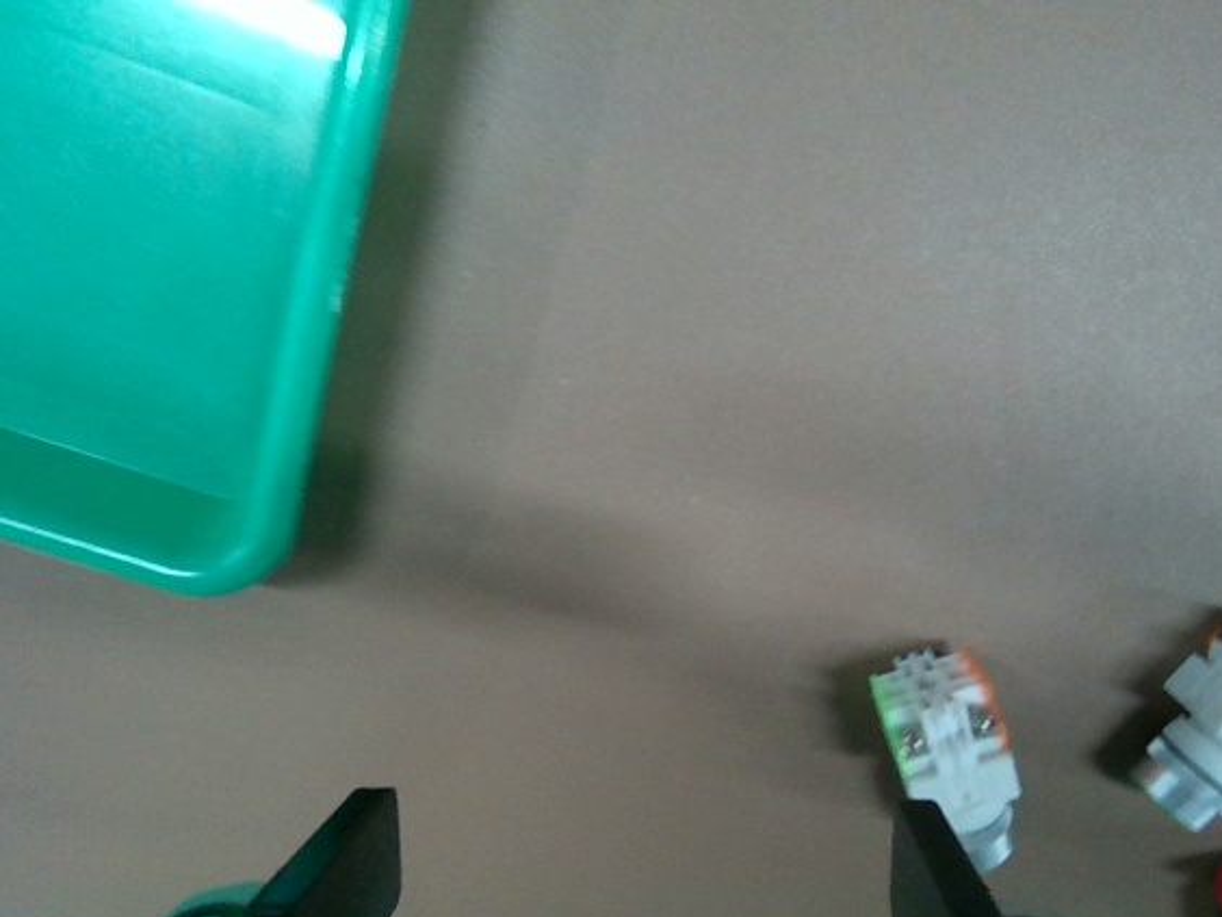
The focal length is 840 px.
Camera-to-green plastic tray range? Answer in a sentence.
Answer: The green plastic tray has a depth from the camera of 214 mm.
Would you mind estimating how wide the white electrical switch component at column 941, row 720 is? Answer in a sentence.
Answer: For the white electrical switch component at column 941, row 720, the width is 31 mm.
